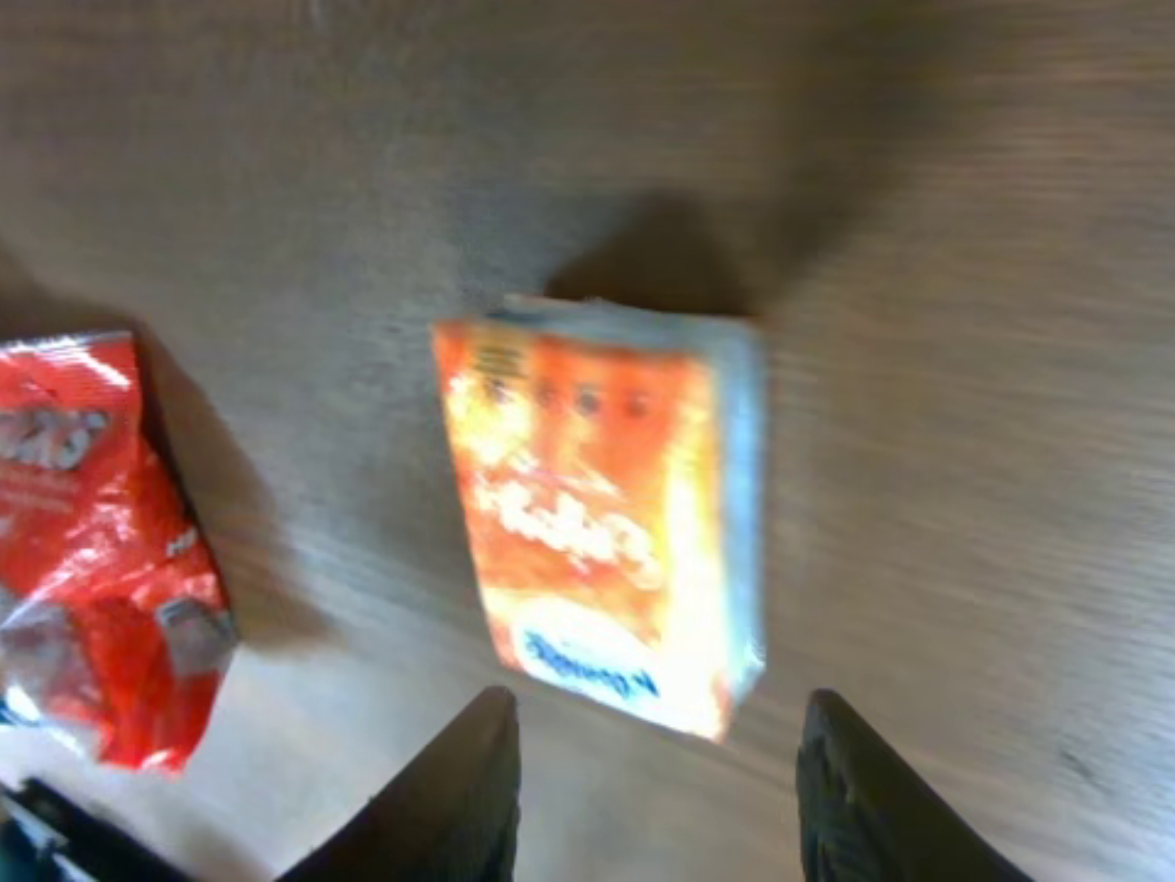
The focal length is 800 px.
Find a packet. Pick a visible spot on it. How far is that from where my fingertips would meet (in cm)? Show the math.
Where the fingertips would meet: at (652, 730), depth ≈ 9.5 cm
Packet: at (104, 621), depth ≈ 26.1 cm
Forward = object depth - fingertip depth = 26.1 - 9.5 = 16.6 cm
Right of the fingertips ≈ -18.2 cm
Down from the fingertips ≈ 2.6 cm
Distance = √(forward² + right² + down²) = √(16.6² + (-18.2)² + 2.6²) = 24.8 cm
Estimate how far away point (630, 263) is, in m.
0.141
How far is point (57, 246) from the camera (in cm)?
23.9
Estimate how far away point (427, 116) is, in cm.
14.9
